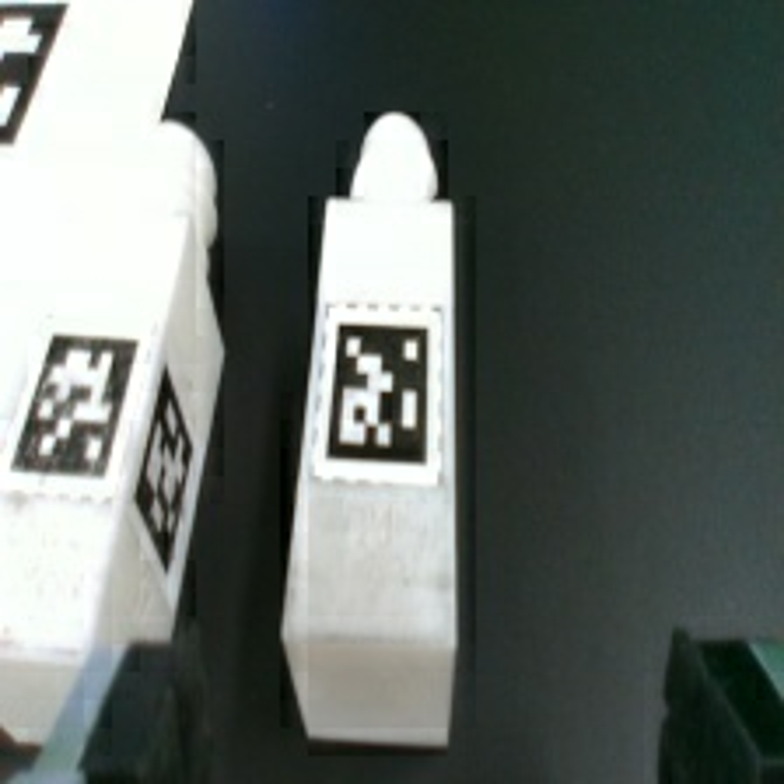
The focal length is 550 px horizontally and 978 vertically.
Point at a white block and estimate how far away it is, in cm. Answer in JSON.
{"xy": [372, 593], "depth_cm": 9.8}
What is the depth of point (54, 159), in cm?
18.6
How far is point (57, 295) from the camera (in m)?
0.125
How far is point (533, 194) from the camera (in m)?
0.176
